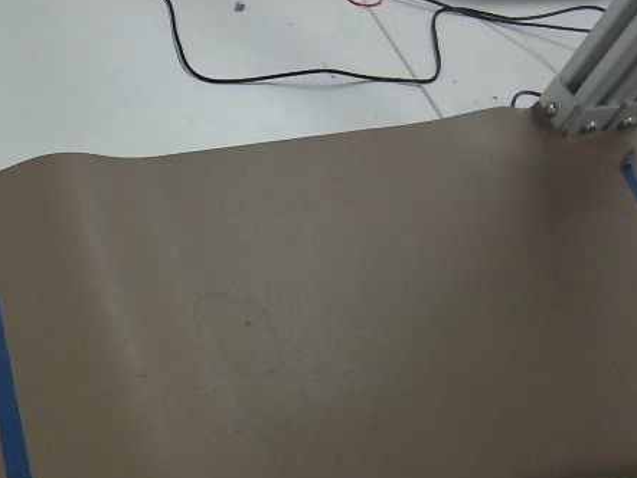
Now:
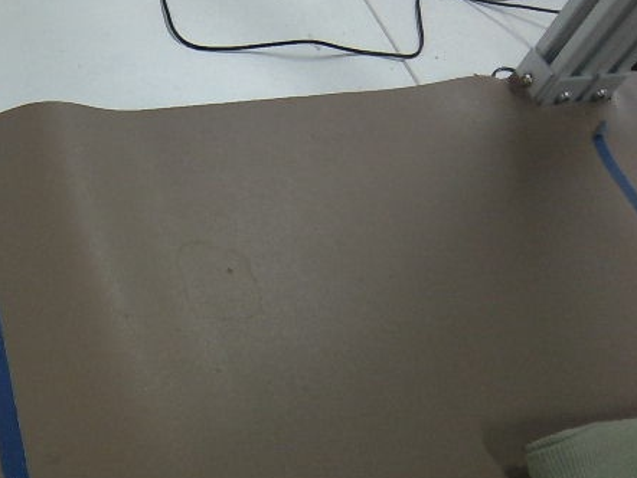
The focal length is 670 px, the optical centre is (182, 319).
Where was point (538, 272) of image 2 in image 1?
[569, 314]
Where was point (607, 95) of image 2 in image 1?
[634, 122]
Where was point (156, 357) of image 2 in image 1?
[174, 419]
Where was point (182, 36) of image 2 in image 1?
[194, 70]
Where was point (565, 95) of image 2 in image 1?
[591, 125]
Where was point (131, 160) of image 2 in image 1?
[145, 210]
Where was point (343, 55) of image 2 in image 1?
[359, 82]
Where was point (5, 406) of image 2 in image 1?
[20, 476]
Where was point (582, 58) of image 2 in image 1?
[608, 87]
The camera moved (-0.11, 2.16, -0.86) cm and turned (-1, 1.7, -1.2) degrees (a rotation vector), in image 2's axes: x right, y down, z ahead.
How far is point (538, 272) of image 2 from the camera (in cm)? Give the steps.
In image 1: (569, 314)
Lens distortion: small
Corrected for the turn = (569, 314) rotated by (1, -1.7, 1.2) degrees = (543, 310)
Disparity in y = 310 - 272 = 38 px
Pixels from centre = 310 - 319 = -9 px
Depth = (focal length · move down - pixels from centre · move ahead) / disparity = (670 · 2.16 - (-9) · (-0.86)) / 38 = (1447.2 - 7.74) / 38 = 1439.46 / 38 = 37.9 cm
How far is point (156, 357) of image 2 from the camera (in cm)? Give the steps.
In image 1: (174, 419)
Lens distortion: small
Corrected for the turn = (174, 419) rotated by (1, -1.7, 1.2) degrees = (152, 407)
Disparity in y = 407 - 357 = 50 px
Pixels from centre = 407 - 319 = 88 px
Depth = (focal length · move down - pixels from centre · move ahead) / disparity = (670 · 2.16 - 88 · (-0.86)) / 50 = (1447.2 - (-75.68)) / 50 = 1522.88 / 50 = 30.5 cm
